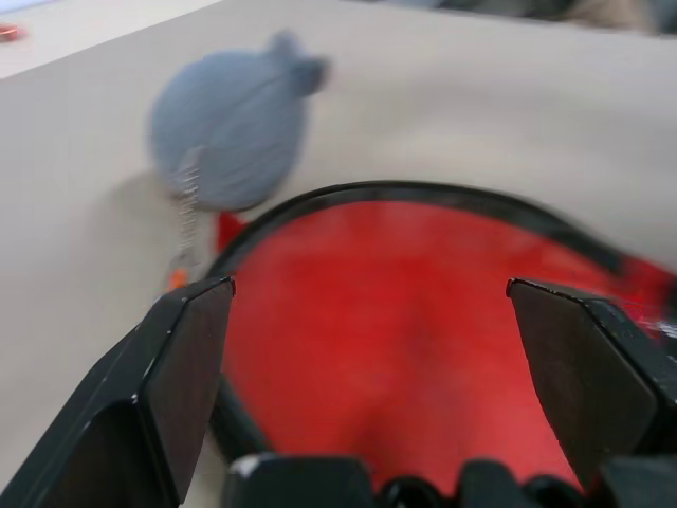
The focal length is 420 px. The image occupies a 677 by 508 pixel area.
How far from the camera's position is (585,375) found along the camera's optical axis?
73mm

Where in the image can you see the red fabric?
(401, 349)

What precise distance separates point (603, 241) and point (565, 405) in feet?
0.51

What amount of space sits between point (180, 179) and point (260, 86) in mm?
58

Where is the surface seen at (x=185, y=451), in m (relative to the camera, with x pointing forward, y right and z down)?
(0.070, -0.026, 0.033)

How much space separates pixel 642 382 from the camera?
61 mm

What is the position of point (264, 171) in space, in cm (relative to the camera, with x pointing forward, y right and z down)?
(20.6, -3.6, -4.1)

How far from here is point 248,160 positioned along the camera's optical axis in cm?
20.0

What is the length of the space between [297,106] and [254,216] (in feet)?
0.19

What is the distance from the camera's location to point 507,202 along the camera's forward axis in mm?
219

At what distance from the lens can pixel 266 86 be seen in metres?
0.19

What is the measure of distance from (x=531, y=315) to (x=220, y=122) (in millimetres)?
157

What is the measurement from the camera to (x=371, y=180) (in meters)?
0.24

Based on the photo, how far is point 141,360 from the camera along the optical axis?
6.3 cm

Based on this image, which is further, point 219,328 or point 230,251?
point 230,251

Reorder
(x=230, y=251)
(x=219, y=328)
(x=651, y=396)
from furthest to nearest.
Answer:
1. (x=230, y=251)
2. (x=219, y=328)
3. (x=651, y=396)

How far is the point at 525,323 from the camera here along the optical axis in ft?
0.32

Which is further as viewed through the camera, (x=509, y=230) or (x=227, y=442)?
(x=509, y=230)
